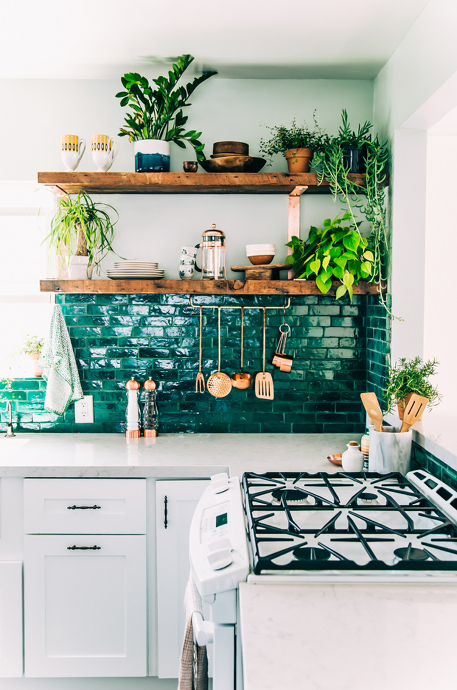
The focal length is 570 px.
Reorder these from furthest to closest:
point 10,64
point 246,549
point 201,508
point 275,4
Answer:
1. point 10,64
2. point 275,4
3. point 201,508
4. point 246,549

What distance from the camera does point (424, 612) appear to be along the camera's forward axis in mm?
1148

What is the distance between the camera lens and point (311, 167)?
278 centimetres

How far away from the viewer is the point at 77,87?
278cm

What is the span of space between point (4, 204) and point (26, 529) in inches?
63.3

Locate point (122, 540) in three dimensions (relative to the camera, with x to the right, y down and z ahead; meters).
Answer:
(-0.42, 0.77, 2.25)

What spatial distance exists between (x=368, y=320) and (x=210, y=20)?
4.87ft

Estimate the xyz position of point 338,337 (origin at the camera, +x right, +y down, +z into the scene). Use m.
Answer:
(0.55, -0.04, 2.87)

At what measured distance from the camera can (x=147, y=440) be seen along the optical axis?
2.66m

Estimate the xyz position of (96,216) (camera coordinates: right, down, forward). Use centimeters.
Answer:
(-63, -62, 276)

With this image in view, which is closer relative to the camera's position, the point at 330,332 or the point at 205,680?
the point at 205,680

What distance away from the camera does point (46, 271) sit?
2840 mm

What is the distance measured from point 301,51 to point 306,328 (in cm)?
125

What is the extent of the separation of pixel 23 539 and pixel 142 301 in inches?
47.3

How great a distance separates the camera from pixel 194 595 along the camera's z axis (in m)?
1.50

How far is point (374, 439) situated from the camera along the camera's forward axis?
6.73 ft

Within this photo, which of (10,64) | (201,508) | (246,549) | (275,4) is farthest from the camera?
(10,64)

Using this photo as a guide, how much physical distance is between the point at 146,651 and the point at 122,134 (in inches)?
86.9

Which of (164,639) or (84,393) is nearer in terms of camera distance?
(164,639)

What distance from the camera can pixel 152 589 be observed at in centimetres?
227

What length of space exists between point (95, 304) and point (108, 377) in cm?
37

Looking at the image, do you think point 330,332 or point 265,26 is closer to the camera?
point 265,26

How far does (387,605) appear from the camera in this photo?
1.17 m
